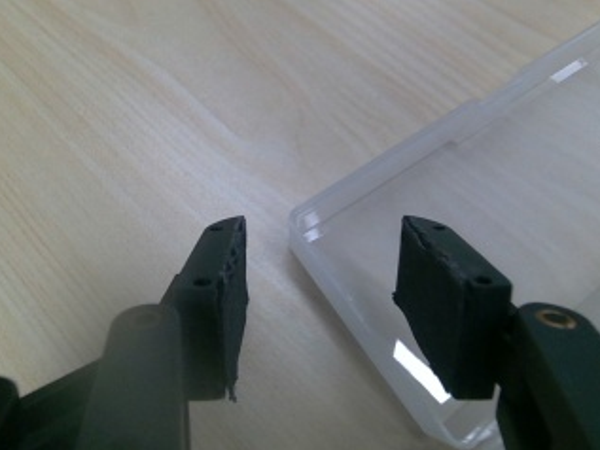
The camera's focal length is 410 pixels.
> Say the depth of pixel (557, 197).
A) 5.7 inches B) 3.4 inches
A)
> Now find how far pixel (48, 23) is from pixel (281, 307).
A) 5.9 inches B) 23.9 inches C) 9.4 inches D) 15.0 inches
A)
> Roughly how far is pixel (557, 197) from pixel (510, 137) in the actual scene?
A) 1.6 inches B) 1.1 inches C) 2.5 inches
B)
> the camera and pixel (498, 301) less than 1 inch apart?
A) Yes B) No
B)
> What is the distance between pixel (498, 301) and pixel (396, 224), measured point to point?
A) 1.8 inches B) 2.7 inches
B)
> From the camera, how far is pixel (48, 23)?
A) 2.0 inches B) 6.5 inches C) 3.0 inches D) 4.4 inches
B)
